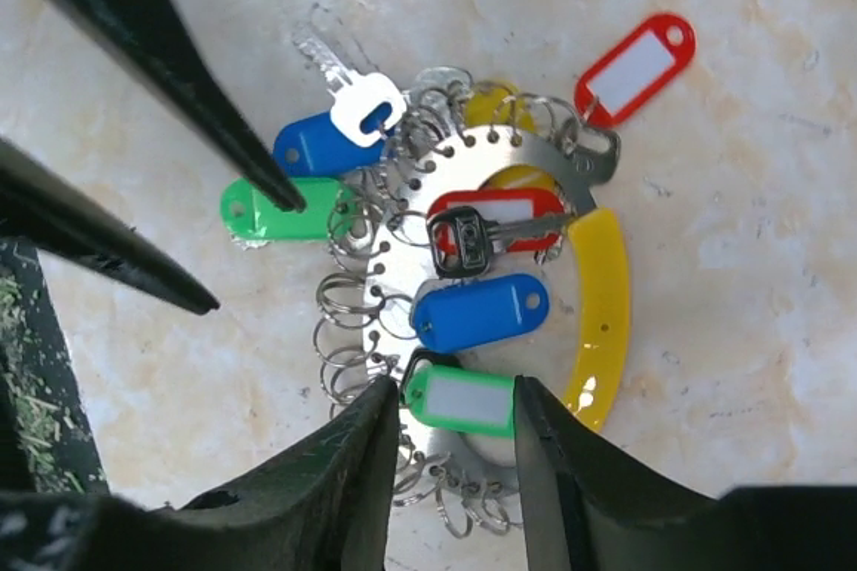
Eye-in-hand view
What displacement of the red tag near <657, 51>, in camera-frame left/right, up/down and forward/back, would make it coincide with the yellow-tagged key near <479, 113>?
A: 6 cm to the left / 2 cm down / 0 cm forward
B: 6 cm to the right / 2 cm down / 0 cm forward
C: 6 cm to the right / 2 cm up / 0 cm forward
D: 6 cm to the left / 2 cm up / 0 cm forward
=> A
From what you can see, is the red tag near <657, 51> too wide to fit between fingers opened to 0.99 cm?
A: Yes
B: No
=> A
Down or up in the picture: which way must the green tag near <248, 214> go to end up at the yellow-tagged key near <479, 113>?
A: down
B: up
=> B
